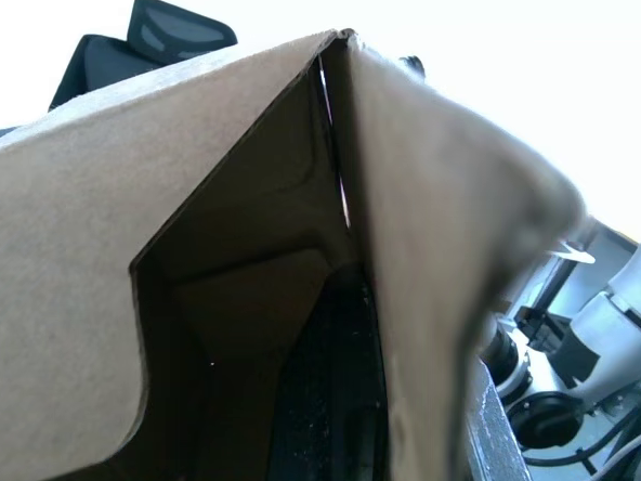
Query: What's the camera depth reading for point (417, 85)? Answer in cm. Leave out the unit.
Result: 6.0
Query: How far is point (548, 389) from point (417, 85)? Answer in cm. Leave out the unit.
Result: 35.1
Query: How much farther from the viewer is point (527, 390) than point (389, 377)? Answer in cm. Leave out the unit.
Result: 27.1
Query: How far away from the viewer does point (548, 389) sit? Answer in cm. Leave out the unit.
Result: 33.4
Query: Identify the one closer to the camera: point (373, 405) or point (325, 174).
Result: point (373, 405)
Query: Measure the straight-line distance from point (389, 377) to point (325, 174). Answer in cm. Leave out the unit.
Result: 4.8
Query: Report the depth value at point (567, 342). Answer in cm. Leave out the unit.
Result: 34.6
